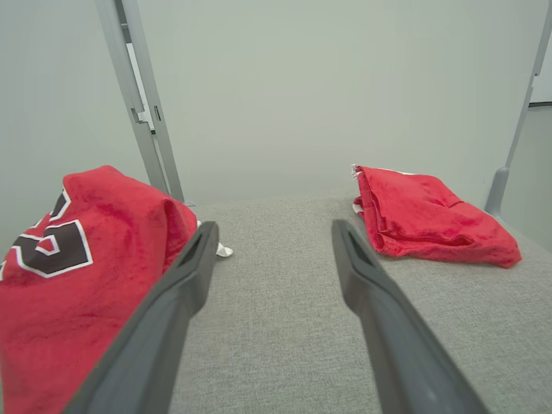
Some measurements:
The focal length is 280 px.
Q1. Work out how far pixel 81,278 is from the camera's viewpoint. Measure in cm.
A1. About 20.0 cm from the camera.

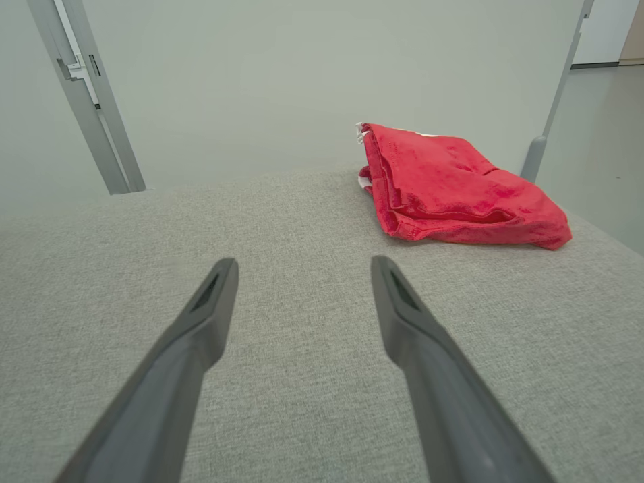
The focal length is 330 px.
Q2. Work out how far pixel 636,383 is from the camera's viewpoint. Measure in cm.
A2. About 19.2 cm from the camera.

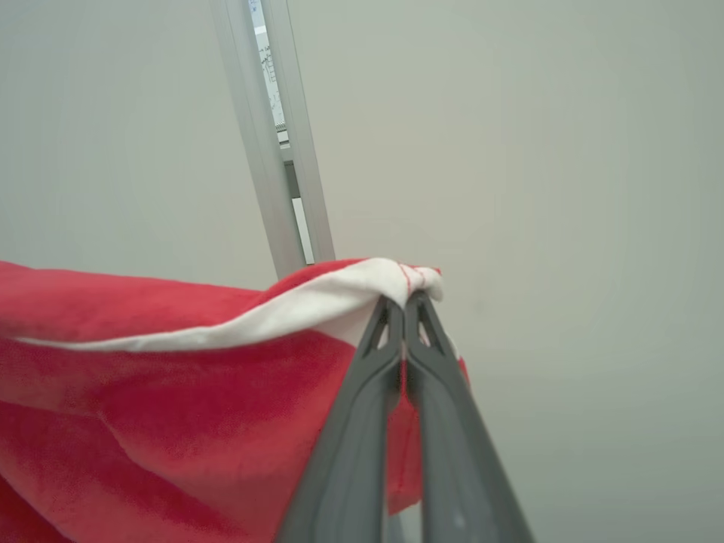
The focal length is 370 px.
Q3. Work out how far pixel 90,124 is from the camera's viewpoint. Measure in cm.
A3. About 51.1 cm from the camera.

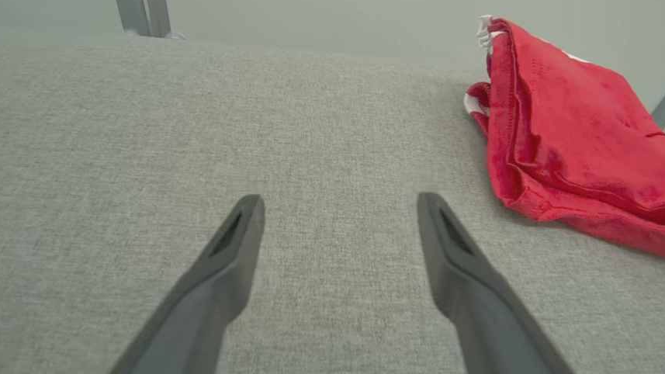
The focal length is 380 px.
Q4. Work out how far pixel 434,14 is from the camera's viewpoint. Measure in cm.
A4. About 61.6 cm from the camera.

